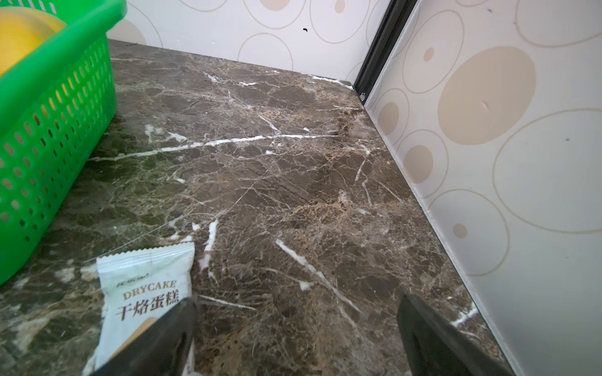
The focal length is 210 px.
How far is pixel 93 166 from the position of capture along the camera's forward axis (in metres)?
0.181

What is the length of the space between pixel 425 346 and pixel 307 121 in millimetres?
264

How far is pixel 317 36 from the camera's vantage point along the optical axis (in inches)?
15.16

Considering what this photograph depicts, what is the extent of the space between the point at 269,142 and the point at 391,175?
161 mm

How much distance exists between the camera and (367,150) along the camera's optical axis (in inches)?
11.56

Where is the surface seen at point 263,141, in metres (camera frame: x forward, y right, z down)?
(0.254, -0.043, -0.050)

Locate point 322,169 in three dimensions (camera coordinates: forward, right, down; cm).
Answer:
(25.0, 2.7, -1.8)

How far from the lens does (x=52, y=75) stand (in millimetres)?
102

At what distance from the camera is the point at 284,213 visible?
203 mm

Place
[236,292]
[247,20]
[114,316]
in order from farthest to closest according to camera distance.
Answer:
[247,20]
[236,292]
[114,316]

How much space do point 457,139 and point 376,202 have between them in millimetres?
153

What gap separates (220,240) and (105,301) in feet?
0.246

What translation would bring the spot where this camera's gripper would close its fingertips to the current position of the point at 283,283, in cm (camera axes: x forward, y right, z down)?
(7.0, -1.4, 2.0)

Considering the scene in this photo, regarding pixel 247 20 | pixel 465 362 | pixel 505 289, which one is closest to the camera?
pixel 465 362

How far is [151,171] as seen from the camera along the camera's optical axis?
0.633ft

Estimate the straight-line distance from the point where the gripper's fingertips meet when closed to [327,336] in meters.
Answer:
0.077

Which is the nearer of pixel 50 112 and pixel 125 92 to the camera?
pixel 50 112

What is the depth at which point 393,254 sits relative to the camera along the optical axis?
205 millimetres

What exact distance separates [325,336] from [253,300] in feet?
0.187

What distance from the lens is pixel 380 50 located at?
0.395 meters

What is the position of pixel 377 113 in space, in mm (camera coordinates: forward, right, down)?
(433, 160, -140)

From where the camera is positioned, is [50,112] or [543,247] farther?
[543,247]

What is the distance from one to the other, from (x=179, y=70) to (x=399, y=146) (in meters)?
0.366

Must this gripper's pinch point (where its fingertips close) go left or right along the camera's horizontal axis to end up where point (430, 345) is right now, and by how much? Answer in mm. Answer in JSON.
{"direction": "right", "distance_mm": 46}

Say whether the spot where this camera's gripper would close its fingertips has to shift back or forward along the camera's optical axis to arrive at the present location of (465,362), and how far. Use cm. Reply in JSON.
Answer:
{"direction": "back", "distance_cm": 3.5}

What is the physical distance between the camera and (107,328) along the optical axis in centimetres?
11.4
